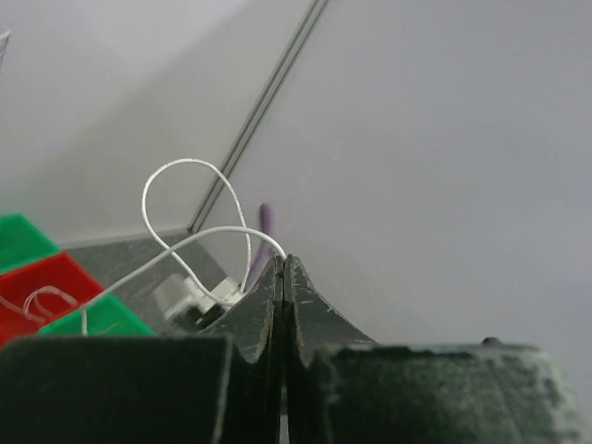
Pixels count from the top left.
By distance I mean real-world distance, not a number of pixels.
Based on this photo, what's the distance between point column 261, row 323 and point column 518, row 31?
0.862 meters
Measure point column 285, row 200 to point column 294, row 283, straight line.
0.920 meters
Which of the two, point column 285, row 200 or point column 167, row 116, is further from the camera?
point column 285, row 200
